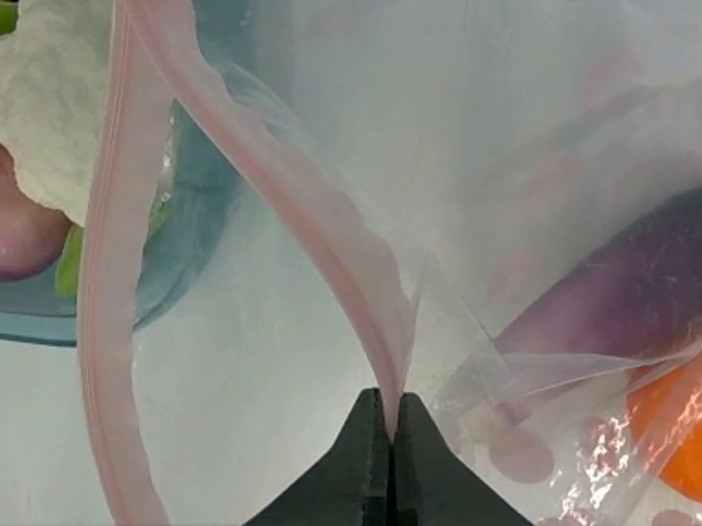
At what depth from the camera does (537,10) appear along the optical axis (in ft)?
1.047

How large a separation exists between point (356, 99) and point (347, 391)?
144 millimetres

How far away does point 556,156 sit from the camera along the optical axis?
321 mm

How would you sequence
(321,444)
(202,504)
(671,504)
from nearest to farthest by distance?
(671,504), (321,444), (202,504)

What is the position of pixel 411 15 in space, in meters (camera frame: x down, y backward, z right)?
(-0.114, -0.339, 0.028)

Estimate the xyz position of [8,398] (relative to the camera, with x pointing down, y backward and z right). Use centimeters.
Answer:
(8.3, -44.4, -20.8)

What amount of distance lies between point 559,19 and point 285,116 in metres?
0.135

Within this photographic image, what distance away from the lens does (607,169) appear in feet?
1.027

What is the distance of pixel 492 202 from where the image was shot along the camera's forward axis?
0.332 meters

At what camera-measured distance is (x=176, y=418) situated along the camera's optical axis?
40.3 cm

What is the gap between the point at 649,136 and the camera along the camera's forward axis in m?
0.306

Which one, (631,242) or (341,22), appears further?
(341,22)

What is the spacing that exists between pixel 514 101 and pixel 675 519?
0.663ft

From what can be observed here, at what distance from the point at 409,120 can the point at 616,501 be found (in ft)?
0.657

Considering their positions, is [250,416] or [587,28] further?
[250,416]

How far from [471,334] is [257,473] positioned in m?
0.145

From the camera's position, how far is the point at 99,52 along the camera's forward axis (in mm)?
311

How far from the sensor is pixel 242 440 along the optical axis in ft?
1.278

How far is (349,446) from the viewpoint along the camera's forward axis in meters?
0.110

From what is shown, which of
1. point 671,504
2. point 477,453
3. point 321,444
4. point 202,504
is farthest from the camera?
point 202,504

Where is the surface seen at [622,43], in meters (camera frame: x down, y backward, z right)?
(-0.094, -0.308, 0.117)

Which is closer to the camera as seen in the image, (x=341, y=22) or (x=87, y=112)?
(x=87, y=112)

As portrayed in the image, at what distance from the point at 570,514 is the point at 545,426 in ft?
0.147
